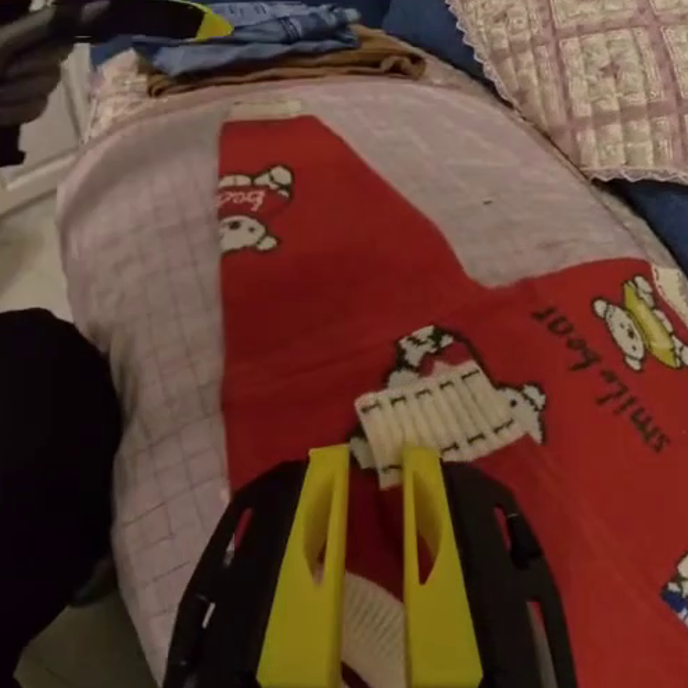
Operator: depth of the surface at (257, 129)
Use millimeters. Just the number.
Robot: 445
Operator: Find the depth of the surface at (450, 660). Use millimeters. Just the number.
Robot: 49
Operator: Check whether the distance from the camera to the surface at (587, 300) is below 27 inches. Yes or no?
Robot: Yes
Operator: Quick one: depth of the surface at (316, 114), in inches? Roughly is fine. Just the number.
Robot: 19
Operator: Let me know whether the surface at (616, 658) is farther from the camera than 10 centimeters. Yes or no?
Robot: Yes
